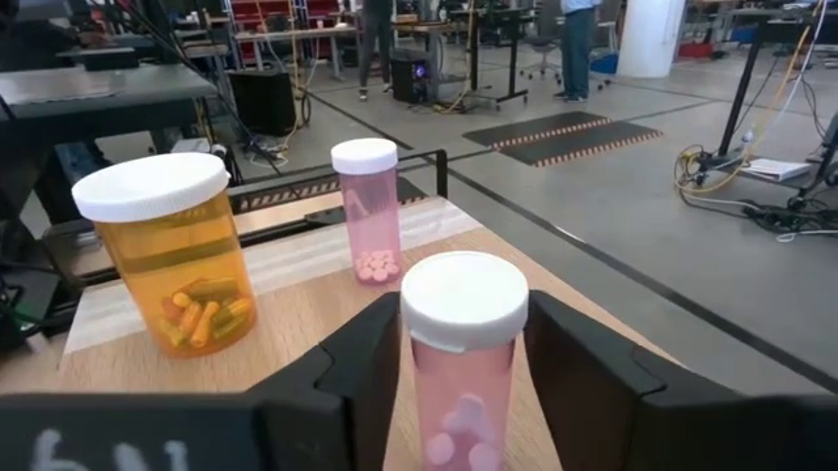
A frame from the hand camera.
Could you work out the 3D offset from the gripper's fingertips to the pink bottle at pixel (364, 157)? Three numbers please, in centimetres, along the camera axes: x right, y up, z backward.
(-3.4, 5.0, -5.8)
